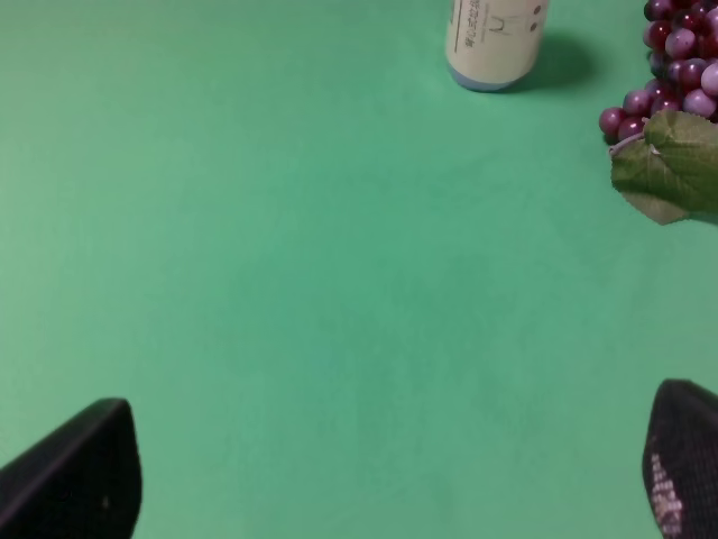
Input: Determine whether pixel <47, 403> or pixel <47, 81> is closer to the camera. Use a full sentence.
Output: Between pixel <47, 81> and pixel <47, 403>, the nearer to the camera turns out to be pixel <47, 403>.
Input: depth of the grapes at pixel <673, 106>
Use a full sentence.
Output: The distance between the lens and the grapes at pixel <673, 106> is 39.0 centimeters.
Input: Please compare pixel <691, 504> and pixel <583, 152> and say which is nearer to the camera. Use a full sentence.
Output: Between pixel <691, 504> and pixel <583, 152>, the one that comes first in depth is pixel <691, 504>.
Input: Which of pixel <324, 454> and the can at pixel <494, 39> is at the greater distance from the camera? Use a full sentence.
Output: When pixel <324, 454> and the can at pixel <494, 39> are compared by camera distance, the farther is the can at pixel <494, 39>.
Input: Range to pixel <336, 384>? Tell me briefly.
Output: From the lens, pixel <336, 384> is about 35.2 centimeters away.
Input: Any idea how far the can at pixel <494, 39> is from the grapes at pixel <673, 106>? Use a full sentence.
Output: The distance from the can at pixel <494, 39> to the grapes at pixel <673, 106> is 11.0 centimeters.
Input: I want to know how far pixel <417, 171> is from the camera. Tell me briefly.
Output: The depth at pixel <417, 171> is 42.6 centimeters.
